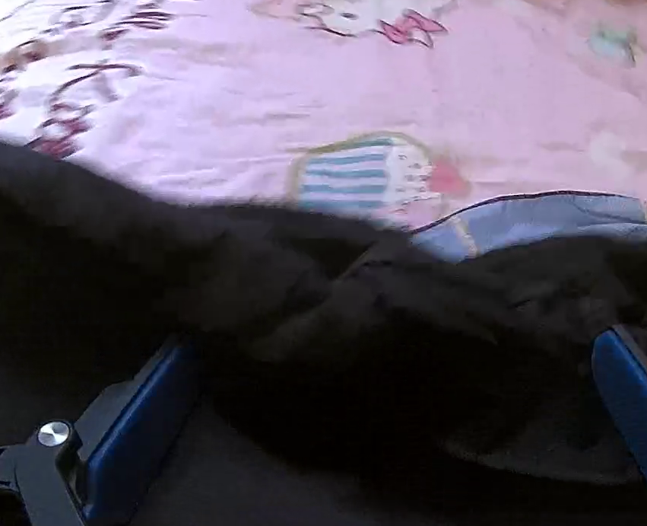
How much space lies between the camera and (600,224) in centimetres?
25.9

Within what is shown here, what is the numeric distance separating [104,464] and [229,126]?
26.8cm

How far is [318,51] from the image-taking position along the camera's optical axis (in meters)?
0.36

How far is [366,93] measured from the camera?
1.104 ft

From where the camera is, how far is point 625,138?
1.069ft

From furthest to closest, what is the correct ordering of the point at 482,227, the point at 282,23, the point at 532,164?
the point at 282,23 → the point at 532,164 → the point at 482,227

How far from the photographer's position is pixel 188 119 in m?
0.31

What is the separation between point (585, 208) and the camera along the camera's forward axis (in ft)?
0.88

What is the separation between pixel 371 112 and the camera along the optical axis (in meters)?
0.33

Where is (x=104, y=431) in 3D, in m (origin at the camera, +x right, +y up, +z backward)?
(-0.044, -0.034, -0.082)

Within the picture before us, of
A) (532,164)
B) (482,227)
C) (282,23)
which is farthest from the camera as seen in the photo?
(282,23)

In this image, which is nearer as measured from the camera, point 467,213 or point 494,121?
point 467,213

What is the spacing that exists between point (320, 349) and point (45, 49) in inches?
15.68

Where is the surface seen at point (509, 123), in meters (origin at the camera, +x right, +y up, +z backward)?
(0.142, 0.106, -0.327)

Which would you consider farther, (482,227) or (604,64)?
(604,64)

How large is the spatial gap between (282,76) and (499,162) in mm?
176

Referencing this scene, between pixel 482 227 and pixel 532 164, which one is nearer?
pixel 482 227

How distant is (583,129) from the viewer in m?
0.33

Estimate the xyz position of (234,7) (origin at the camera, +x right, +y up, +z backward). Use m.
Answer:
(-0.093, 0.236, -0.394)

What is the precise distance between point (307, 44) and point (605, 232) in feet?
0.91

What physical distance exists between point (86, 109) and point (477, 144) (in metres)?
0.29

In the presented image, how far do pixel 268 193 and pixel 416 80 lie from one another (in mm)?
161

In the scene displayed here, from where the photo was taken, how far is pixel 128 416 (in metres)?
0.09
